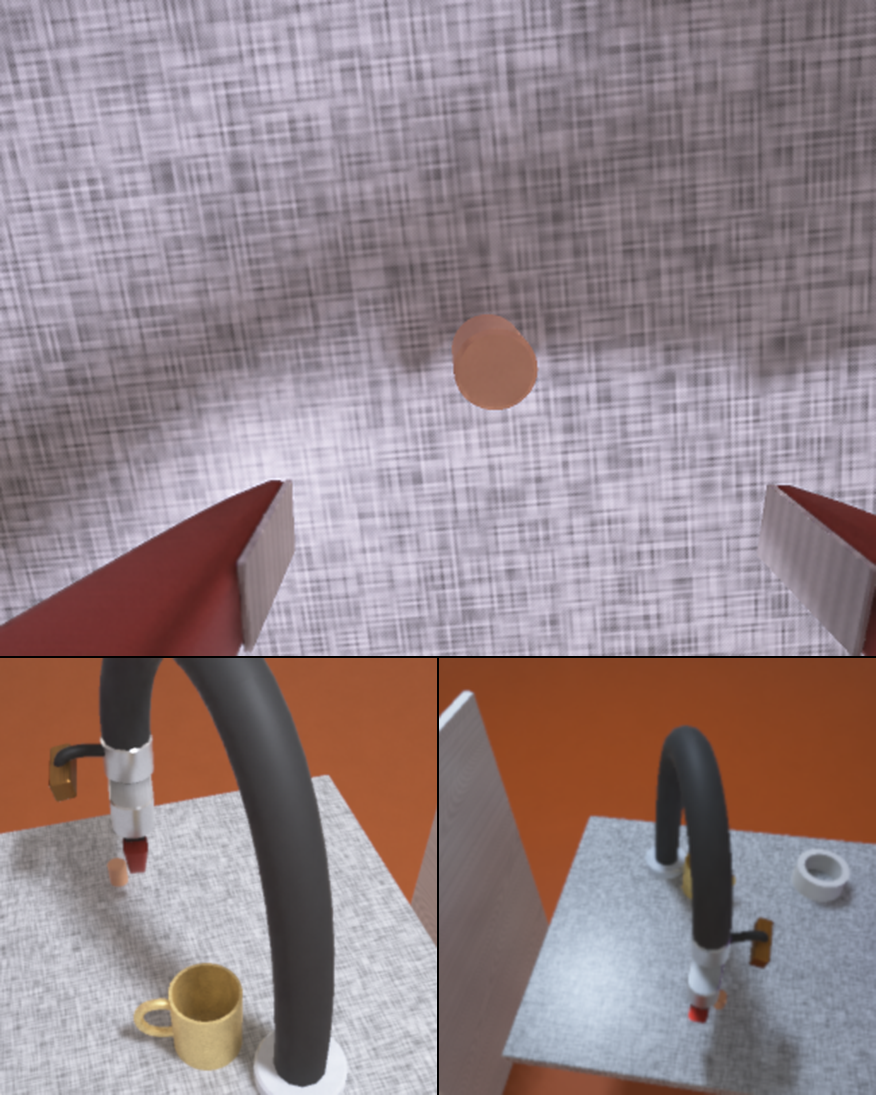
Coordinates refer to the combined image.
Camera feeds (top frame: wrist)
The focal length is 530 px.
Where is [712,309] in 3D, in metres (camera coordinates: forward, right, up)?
(0.172, 0.089, 0.006)

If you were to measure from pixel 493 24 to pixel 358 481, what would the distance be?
0.497 ft

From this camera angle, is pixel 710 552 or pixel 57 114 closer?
pixel 57 114

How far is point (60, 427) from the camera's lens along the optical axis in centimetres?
18.1

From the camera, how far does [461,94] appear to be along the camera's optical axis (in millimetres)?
163

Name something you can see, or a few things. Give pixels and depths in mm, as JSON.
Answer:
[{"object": "cylinder", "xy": [493, 362], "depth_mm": 144}]

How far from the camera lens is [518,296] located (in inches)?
6.79

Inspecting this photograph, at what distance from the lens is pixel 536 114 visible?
0.163 m

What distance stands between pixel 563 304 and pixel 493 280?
24 millimetres

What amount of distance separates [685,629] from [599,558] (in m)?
0.042

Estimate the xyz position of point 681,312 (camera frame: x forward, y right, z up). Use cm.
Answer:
(17.3, 7.9, 0.5)

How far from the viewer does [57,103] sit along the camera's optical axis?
164mm

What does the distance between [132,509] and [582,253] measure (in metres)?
0.176

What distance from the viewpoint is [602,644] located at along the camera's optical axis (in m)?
0.192

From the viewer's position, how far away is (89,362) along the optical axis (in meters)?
0.177

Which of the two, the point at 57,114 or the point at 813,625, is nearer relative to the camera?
the point at 57,114

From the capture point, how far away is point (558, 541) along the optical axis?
186 mm
